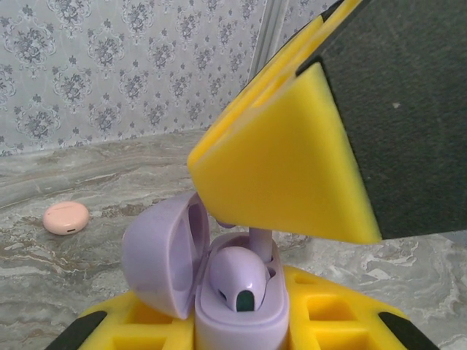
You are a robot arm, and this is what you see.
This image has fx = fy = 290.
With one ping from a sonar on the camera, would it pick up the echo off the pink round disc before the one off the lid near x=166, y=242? no
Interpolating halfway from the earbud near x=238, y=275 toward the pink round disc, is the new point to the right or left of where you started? left
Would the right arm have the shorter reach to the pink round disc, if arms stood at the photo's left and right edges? no
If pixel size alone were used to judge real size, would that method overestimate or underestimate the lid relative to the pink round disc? overestimate
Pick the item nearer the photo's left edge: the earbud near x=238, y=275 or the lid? the lid
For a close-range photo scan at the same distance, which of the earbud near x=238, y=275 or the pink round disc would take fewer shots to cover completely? the earbud
